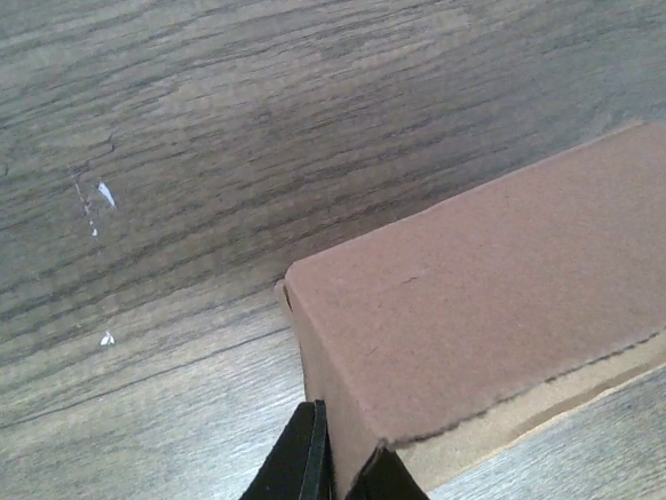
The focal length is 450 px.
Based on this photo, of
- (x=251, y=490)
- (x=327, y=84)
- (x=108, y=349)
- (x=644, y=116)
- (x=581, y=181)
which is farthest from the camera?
(x=644, y=116)

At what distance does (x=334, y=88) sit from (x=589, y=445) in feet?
0.714

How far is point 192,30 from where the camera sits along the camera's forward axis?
20.6 centimetres

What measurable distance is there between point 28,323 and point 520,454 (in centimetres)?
23.6

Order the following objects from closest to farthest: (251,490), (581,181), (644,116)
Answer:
(251,490)
(581,181)
(644,116)

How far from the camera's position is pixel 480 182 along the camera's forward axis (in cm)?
22.2

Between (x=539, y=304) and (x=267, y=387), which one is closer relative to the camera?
(x=539, y=304)

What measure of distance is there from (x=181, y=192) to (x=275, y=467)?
0.525 feet

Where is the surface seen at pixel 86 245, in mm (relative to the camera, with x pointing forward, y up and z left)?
(194, 2, 108)

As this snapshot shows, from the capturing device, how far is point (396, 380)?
0.080 meters

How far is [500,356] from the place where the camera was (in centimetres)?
7.9

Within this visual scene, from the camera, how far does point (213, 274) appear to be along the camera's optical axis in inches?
7.92

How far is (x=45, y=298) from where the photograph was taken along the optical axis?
0.626ft

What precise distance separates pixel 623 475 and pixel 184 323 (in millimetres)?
231

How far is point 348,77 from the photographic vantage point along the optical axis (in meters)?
0.215

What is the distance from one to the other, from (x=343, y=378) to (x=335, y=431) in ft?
0.033

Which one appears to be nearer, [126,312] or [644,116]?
[126,312]

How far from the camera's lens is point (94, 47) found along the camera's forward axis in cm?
19.9

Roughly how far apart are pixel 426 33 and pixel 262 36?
0.260 feet

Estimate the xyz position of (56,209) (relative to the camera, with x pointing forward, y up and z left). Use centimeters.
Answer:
(19.3, 1.7, 12.0)

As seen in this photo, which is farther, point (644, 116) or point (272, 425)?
point (644, 116)

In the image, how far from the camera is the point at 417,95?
0.219 metres

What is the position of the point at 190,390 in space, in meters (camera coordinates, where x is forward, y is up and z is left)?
(0.197, -0.063, 0.064)
